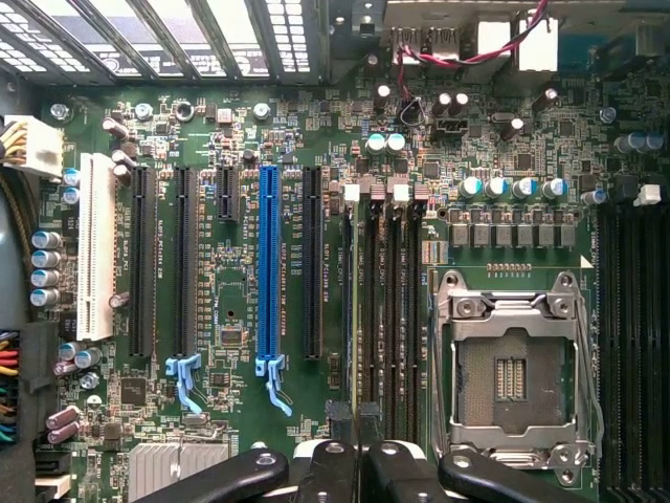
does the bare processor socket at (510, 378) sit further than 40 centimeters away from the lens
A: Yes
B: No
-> B: No
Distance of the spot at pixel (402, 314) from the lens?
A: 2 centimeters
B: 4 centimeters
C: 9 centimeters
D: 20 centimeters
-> D: 20 centimeters
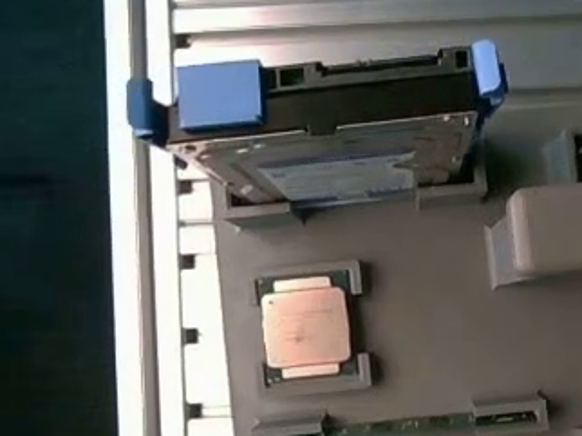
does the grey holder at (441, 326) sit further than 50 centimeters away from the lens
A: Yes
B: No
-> B: No
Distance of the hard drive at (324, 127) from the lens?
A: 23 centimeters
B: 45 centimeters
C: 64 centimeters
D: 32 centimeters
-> A: 23 centimeters
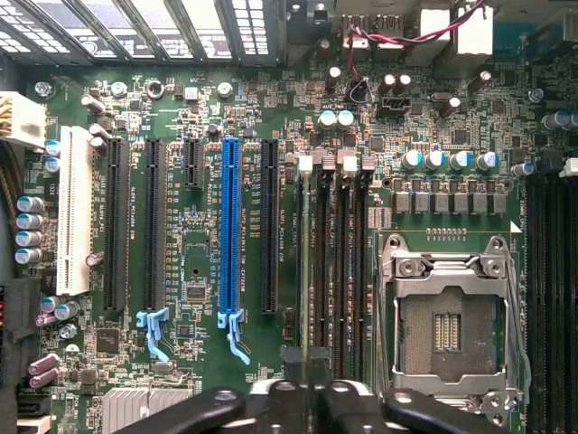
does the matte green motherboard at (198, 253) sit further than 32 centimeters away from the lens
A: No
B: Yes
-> A: No
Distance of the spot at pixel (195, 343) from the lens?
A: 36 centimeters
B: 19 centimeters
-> B: 19 centimeters
